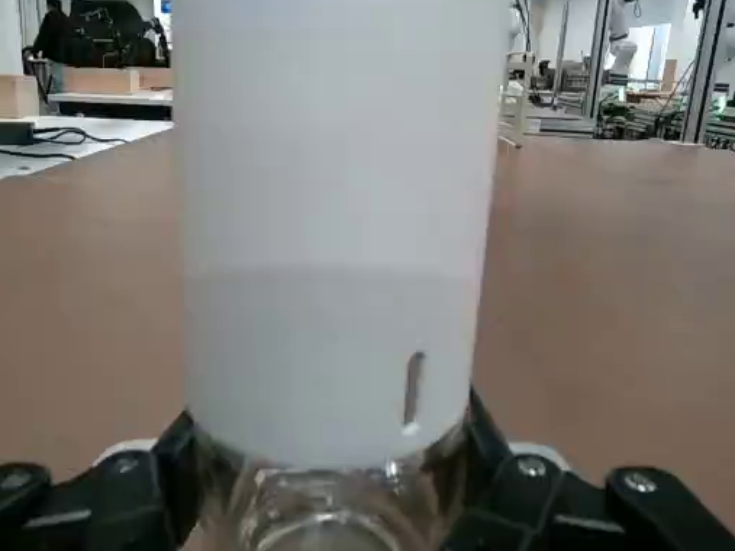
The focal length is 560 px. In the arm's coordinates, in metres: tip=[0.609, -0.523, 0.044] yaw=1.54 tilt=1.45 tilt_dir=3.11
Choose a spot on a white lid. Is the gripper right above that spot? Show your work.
White lid: at (339, 154)
Spot straight below the gripper: (339, 547)
Gap right in the picture ≈ 0.002 m
Gap up in the picture ≈ -0.049 m (measured in the arm's xy plane; from this camera angle, the point appears above the landing spot)
Picture right, in the arm's axes = (cos(yaw), sin(yaw)) = (cos(1.54), sin(1.54)) = (0.031, 1.000)
Picture up, in the arm's axes = (-sin(yaw), cos(yaw)) = (-1.000, 0.031)
Move = gap right * picture right + gap up * picture up = 0.002 * (0.031, 1.000) + (-0.049) * (-1.000, 0.031) = (0.049, 0.000) m
Goal = tip + move = (0.609, -0.523) + (0.049, 0.000) = (0.658, -0.523) m
Distance to move = sqrt(0.049^2 + 0.000^2) = 0.049 m
Lined up (within 0.02 m)? 0.049 >= 0.02, so no
